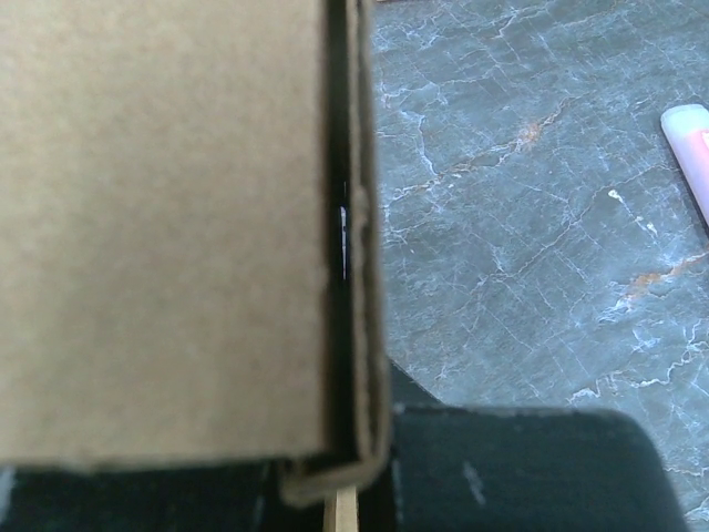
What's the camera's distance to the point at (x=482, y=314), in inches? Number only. 8.3
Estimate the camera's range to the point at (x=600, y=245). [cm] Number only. 22.2
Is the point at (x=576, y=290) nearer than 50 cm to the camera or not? Yes.
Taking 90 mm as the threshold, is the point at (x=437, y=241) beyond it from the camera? Yes.
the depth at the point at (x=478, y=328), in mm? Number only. 208
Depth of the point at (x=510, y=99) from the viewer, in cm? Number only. 25.1
